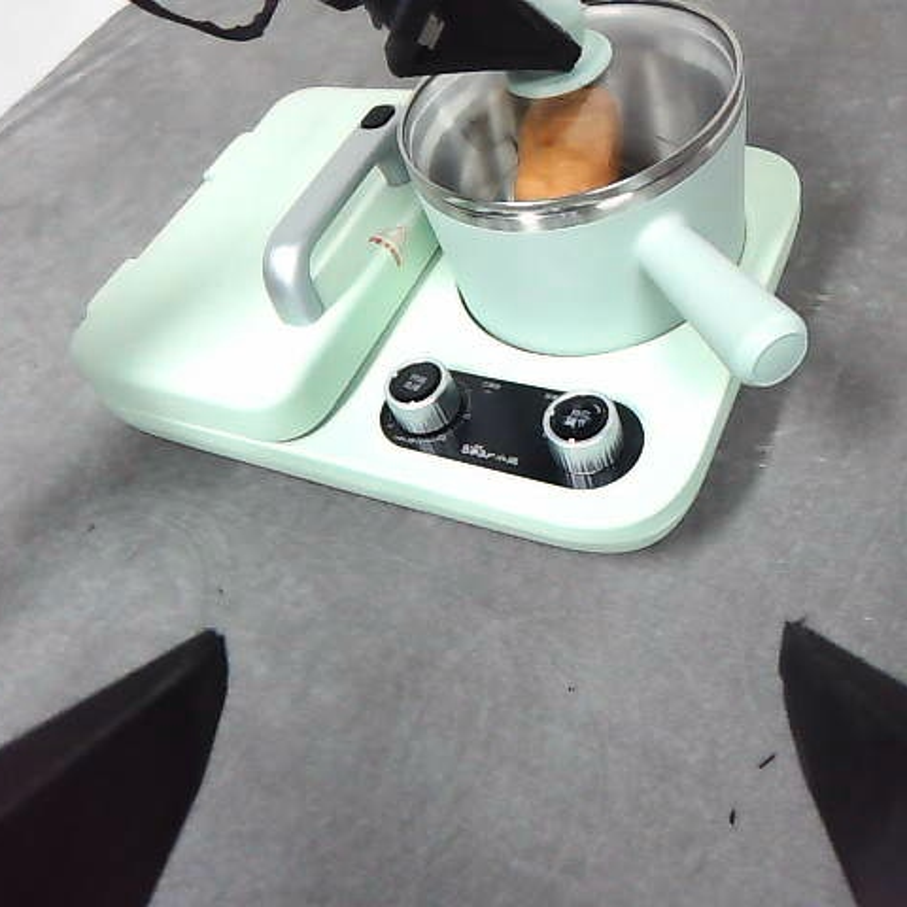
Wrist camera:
- What's the planar correction from the current tool axis to the orange-brown oblong potato @ <565, 138>?
- Right 2.8 centimetres, then up 6.4 centimetres.
- Along the gripper's forward direction, how far do the fingertips have left to the orange-brown oblong potato @ <565, 138>?
- About 30.0 centimetres.
